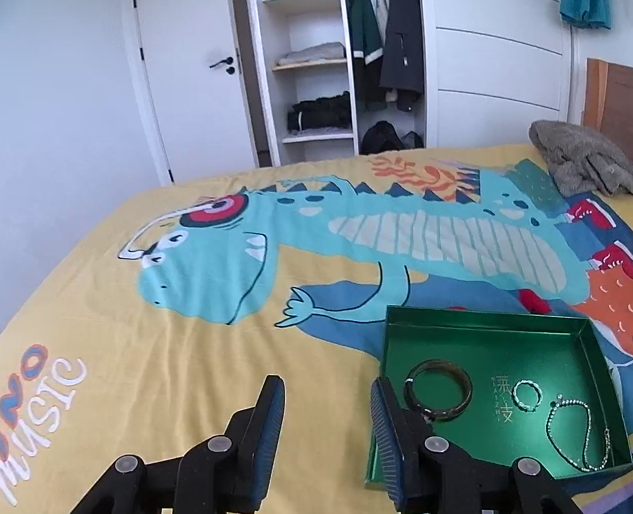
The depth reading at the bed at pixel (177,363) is 37.2 centimeters.
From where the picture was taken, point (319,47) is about 137.0 centimeters away.
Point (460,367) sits 31.2 centimeters from the camera.
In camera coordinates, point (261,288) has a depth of 48.7 centimeters.
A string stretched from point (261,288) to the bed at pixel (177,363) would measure 17.5 centimeters.
